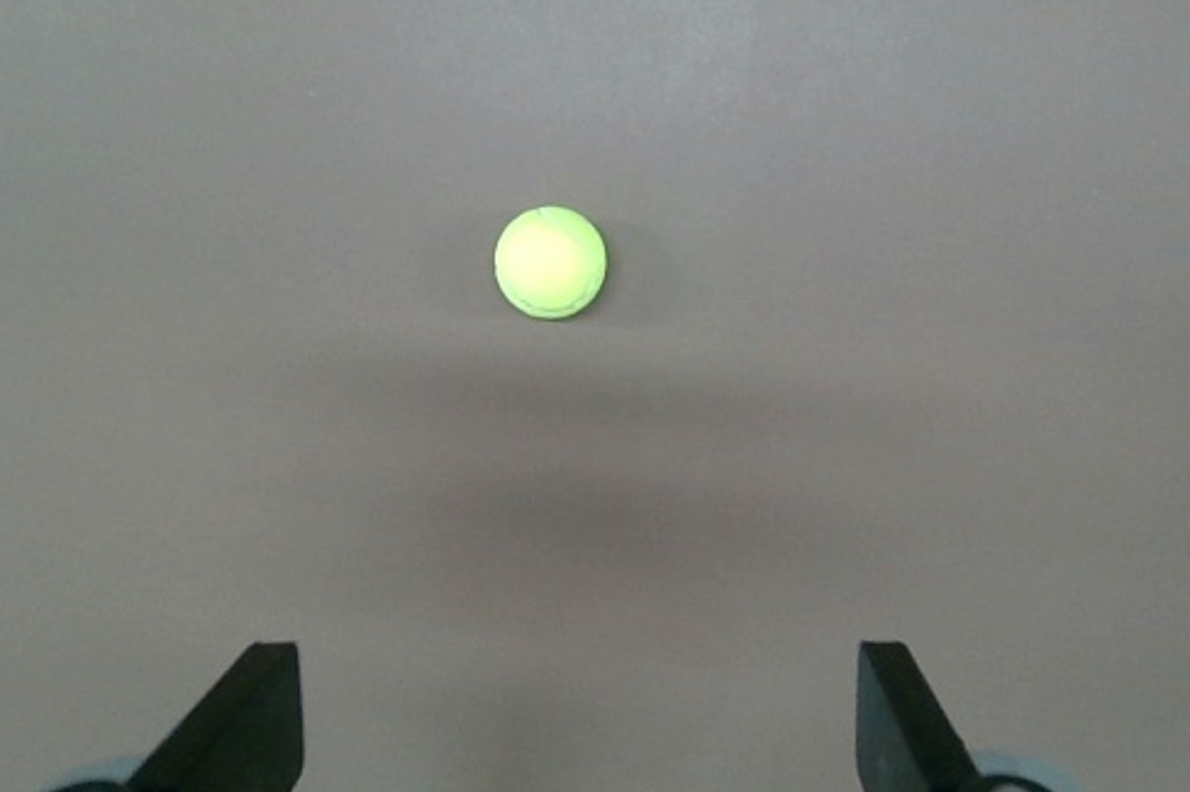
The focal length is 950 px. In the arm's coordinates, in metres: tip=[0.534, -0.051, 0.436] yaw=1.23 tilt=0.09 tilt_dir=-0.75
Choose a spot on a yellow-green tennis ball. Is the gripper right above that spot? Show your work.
Yellow-green tennis ball: pixel (549, 259)
Spot straight below the gripper: (651, 278)
Gap right in the picture ~ -0.058 m
Gap up in the picture ~ 0.019 m
Picture right, in the arm's axes = (cos(yaw), sin(yaw)) = (cos(1.23), sin(1.23)) = (0.334, 0.942)
Picture up, in the arm's axes = (-sin(yaw), cos(yaw)) = (-0.942, 0.334)
Move = gap right * picture right + gap up * picture up = -0.058 * (0.334, 0.942) + 0.019 * (-0.942, 0.334) = (-0.037, -0.048) m
Goal = tip + move = (0.534, -0.051) + (-0.037, -0.048) = (0.497, -0.099) m
Length of the move = sqrt((-0.037)**2 + (-0.048)**2) = 0.061 m
Lined up (within 0.02 m)? 0.061 >= 0.02, so no
